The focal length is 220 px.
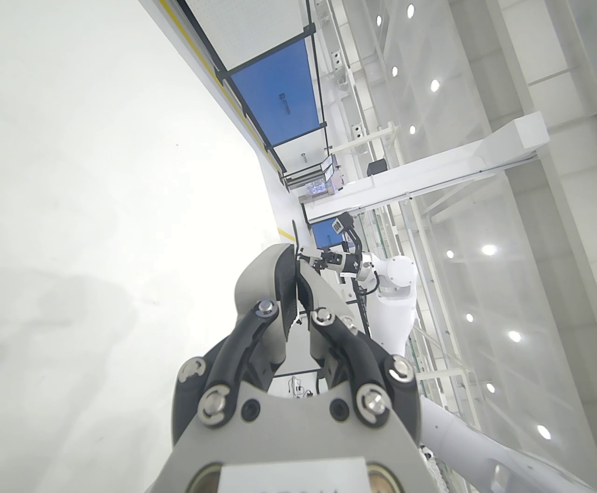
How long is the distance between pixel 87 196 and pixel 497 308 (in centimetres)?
455.5

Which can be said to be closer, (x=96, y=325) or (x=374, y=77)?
(x=96, y=325)

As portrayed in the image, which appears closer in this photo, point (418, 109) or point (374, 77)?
point (418, 109)

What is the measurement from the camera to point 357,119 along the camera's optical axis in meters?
4.608

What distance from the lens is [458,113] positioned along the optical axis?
292.2 centimetres

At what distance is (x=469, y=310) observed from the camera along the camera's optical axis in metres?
3.816

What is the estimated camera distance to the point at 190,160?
13.45 inches

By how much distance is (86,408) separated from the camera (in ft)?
0.453

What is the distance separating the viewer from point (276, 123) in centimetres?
278.8

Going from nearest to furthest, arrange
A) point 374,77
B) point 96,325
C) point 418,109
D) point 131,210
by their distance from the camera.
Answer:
point 96,325 < point 131,210 < point 418,109 < point 374,77

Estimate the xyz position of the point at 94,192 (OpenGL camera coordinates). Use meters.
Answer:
(-0.176, 0.059, -0.183)

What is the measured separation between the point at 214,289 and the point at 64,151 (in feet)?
0.698

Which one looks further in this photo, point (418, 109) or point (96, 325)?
point (418, 109)

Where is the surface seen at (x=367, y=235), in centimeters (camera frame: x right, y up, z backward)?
(187.9, 61.8, -538.2)

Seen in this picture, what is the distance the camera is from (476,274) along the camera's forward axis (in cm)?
345.8

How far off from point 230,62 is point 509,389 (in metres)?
5.745

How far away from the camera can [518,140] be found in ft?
6.350

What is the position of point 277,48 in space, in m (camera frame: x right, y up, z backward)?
(-0.148, 1.882, -1.857)

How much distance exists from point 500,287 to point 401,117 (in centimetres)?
358.4

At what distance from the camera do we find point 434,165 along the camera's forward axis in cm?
278.4

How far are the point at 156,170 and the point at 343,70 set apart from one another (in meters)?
5.782

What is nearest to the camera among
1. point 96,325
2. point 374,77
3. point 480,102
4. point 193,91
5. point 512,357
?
point 96,325

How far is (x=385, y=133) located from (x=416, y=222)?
200.2cm
